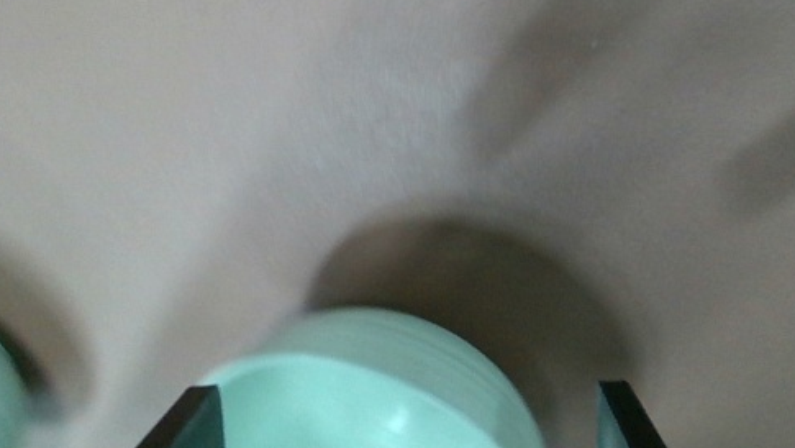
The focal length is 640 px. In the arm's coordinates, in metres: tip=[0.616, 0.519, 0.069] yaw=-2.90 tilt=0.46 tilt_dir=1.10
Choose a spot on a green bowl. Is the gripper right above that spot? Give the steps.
Green bowl: at (376, 435)
Spot straight below the gripper: (484, 242)
Gap right in the picture ≈ -0.039 m
Gap up in the picture ≈ -0.087 m
Picture right, in the arm's axes = (cos(yaw), sin(yaw)) = (cos(-2.90), sin(-2.90)) = (-0.971, -0.239)
Picture up, in the arm's axes = (-sin(yaw), cos(yaw)) = (0.239, -0.971)
Move = gap right × picture right + gap up × picture up = -0.039 × (-0.971, -0.239) + (-0.087) × (0.239, -0.971) = (0.017, 0.094) m
New position = tip + move = (0.616, 0.519) + (0.017, 0.094) = (0.633, 0.613) m
Length of the move = √(0.017² + 0.094²) = 0.096 m
Lined up (within 0.02 m)? 0.096 ≥ 0.02, so no
